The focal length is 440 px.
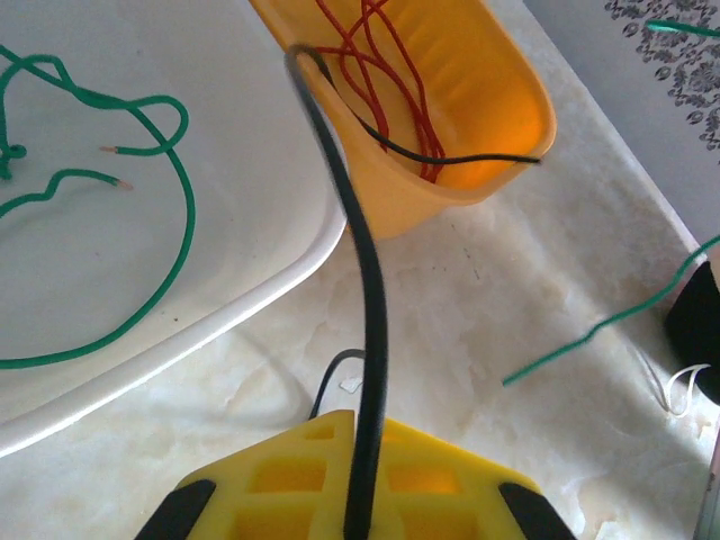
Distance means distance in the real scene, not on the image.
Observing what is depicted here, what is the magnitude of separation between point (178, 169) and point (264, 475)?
151mm

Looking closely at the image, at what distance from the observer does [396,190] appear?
17.6 centimetres

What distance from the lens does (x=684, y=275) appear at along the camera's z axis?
415 mm

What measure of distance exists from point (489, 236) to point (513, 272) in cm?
2.8

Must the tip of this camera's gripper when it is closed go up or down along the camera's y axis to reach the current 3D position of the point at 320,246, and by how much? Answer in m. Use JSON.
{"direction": "up", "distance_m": 0.043}

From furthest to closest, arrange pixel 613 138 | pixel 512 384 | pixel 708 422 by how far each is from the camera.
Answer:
pixel 613 138
pixel 708 422
pixel 512 384

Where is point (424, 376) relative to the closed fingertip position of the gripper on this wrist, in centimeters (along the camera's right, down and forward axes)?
(3.5, 1.7, 12.7)

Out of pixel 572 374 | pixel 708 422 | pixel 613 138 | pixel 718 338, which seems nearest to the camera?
pixel 572 374

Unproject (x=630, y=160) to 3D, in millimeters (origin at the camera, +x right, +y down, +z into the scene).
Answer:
(289, -118, 455)

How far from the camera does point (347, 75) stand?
0.268 meters

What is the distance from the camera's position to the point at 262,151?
0.177m

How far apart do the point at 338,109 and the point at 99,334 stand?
0.385ft

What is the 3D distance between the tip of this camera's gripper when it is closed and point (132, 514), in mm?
97

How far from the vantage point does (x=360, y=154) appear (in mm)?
169

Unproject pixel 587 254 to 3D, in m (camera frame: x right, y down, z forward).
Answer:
(0.183, -0.015, 0.343)

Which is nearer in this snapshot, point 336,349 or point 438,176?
point 336,349

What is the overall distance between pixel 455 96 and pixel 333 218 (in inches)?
7.67

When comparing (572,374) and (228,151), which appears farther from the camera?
(572,374)

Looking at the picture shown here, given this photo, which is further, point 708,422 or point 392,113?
point 708,422

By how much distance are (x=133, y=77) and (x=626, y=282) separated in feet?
1.217

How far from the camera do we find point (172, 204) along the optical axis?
7.25 inches

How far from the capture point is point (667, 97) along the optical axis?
0.488 m

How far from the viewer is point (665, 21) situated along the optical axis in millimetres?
464

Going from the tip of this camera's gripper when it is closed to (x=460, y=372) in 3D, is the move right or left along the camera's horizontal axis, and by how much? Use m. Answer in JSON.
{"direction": "right", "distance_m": 0.056}

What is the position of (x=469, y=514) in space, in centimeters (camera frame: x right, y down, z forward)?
(1.6, 3.2, 5.9)

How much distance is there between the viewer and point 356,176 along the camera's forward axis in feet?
0.589

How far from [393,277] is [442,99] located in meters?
0.143
